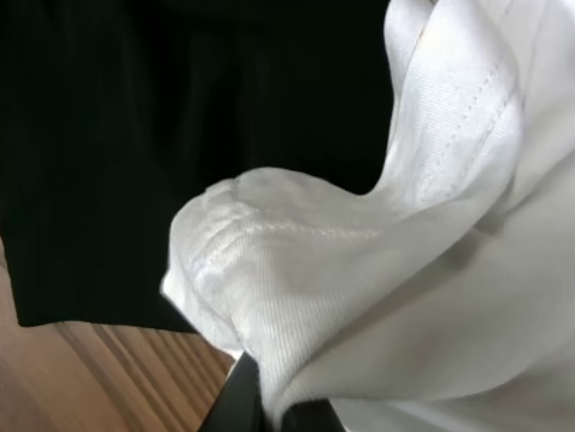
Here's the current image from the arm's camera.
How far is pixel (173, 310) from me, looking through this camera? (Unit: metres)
0.195 metres
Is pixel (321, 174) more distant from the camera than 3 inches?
yes
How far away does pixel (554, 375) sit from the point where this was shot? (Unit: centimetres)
16.3 centimetres
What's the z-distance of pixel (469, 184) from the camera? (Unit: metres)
0.144 metres
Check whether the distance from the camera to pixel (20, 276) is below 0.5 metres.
yes
